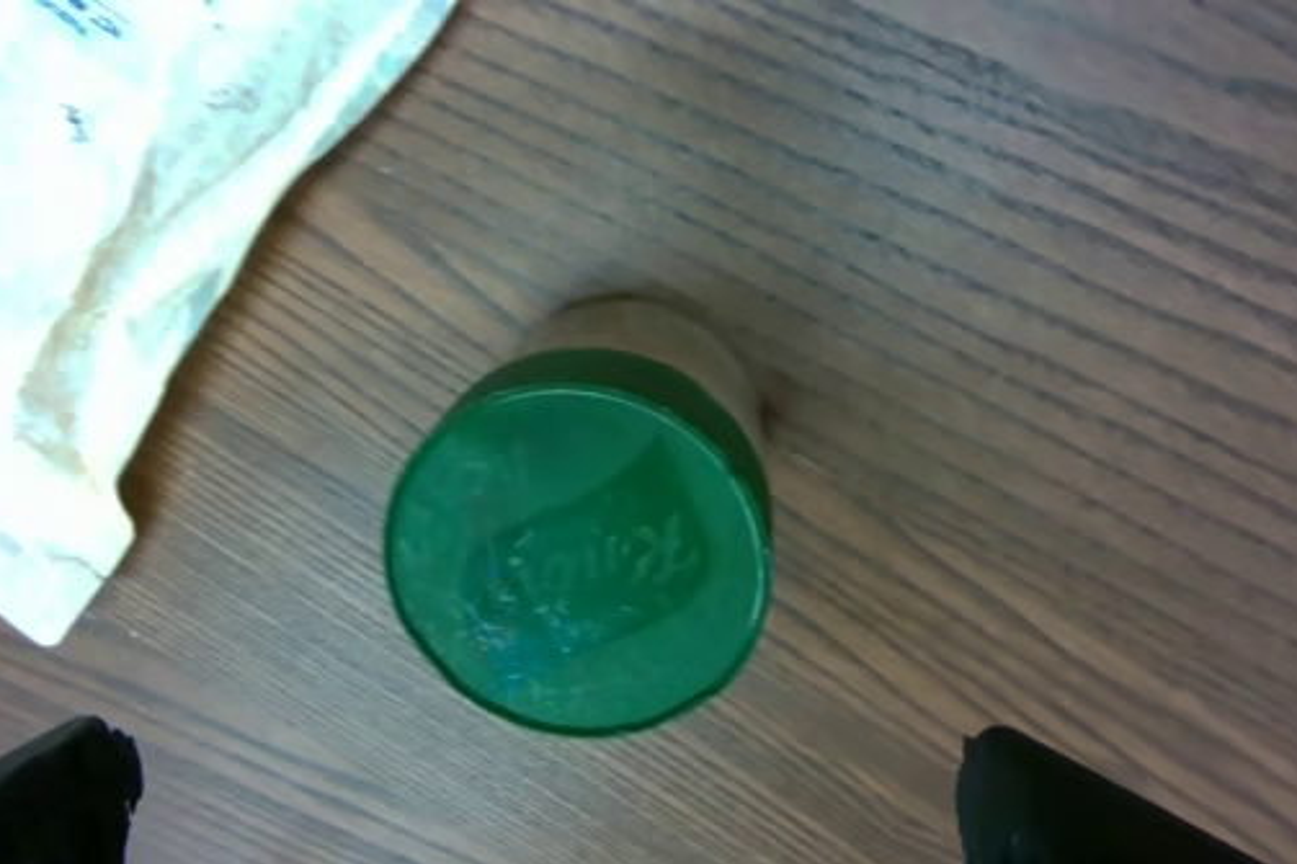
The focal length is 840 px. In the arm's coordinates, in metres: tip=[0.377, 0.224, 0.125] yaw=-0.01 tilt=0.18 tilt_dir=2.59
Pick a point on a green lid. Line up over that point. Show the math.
Green lid: pixel (578, 519)
Spot straight below the gripper: (607, 580)
Offset right in the image ≈ -0.005 m
Offset up in the image ≈ 0.011 m
Image right, in the arm's axes = (cos(yaw), sin(yaw)) = (cos(-0.01), sin(-0.01)) = (1.000, -0.010)
Image up, in the arm's axes = (-sin(yaw), cos(yaw)) = (0.010, 1.000)
Move = offset right * image right + offset up * image up = -0.005 * (1.000, -0.010) + 0.011 * (0.010, 1.000) = (-0.005, 0.011) m
New position = tip + move = (0.377, 0.224) + (-0.005, 0.011) = (0.372, 0.235) m
Distance to move = sqrt((-0.005)^2 + 0.011^2) = 0.012 m
Lined up before moving (within 0.02 m)? 0.012 < 0.02, so yes
